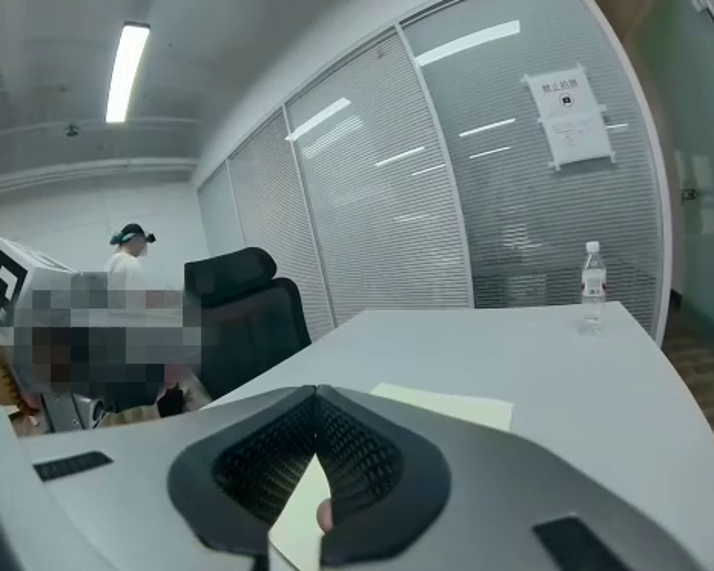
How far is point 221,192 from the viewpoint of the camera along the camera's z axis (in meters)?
2.432

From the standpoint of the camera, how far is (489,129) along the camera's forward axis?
988 millimetres

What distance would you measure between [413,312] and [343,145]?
1.218 m

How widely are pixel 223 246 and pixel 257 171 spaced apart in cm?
122.9

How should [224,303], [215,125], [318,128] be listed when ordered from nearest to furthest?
1. [224,303]
2. [318,128]
3. [215,125]

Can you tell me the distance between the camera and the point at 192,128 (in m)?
2.471

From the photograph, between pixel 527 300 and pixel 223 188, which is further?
pixel 223 188

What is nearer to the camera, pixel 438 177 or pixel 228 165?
pixel 438 177

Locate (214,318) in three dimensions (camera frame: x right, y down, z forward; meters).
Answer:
(-0.467, 0.113, 0.676)

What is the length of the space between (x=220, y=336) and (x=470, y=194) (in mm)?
1323

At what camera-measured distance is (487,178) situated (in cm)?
107.5

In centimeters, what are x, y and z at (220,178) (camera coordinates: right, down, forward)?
(-164.2, -132.1, 238.0)

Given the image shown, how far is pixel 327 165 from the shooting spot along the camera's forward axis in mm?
1558

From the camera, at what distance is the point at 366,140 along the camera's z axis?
53.22 inches

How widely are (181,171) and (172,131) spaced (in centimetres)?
63.3

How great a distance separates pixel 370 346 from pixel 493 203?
3.181 feet

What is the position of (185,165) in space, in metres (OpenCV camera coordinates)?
(-2.393, -1.733, 2.518)

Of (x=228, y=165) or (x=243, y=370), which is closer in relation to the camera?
(x=243, y=370)

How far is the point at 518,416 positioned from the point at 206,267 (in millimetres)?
904

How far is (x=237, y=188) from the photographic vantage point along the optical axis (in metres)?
2.222

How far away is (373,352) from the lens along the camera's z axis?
0.688m

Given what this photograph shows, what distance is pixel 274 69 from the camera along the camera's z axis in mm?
1517

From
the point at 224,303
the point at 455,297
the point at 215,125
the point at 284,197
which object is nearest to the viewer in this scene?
the point at 224,303
